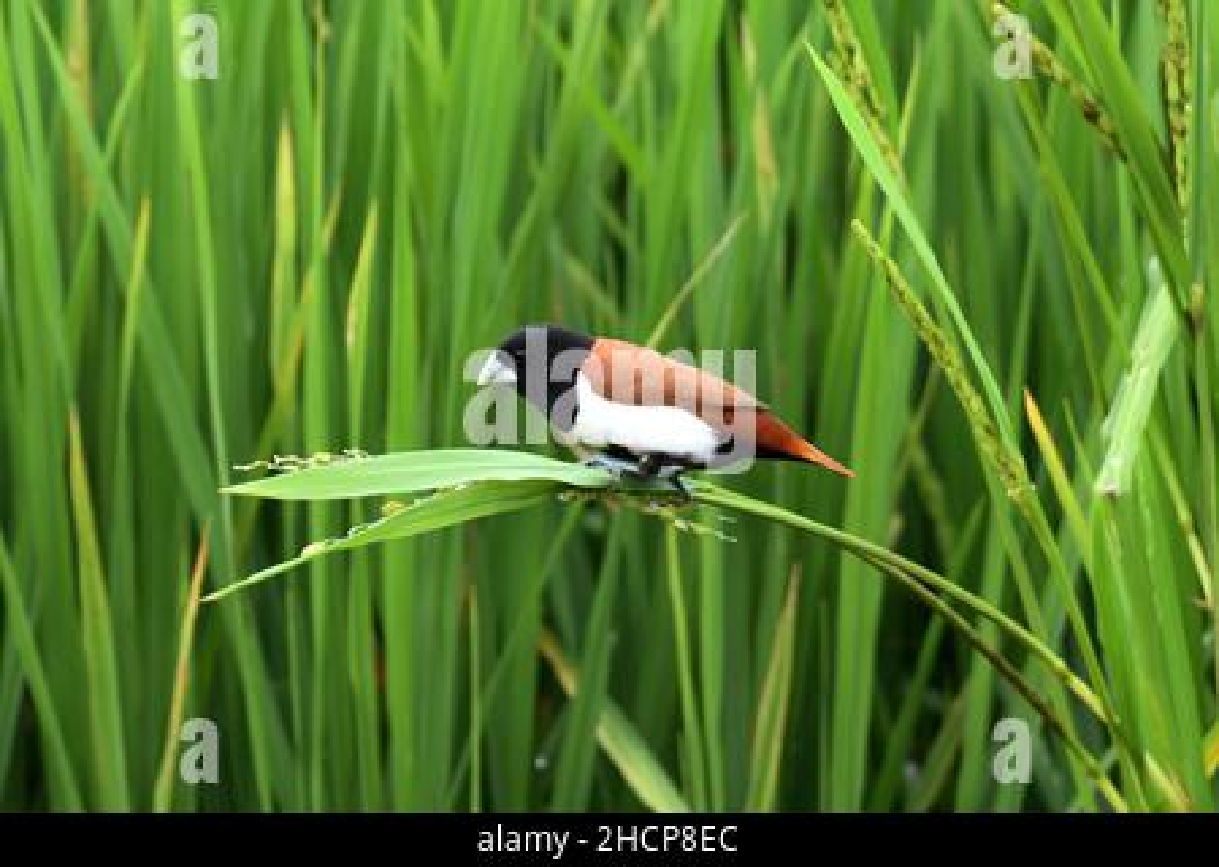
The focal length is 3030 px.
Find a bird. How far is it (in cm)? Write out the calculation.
Position in the image: (640, 407)
Edge pixels: (488, 358), (851, 472)
Apparent span = sqrt((851 - 488)^2 + (472 - 358)^2) = 380 px
Physical span: about 11.2 cm
Depth = focal length * physical span / apparent span = 3030 * 11.2 / 380 = 89.3 cm
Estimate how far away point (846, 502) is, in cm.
117.4
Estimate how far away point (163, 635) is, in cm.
118.0
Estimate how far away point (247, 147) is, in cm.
118.9
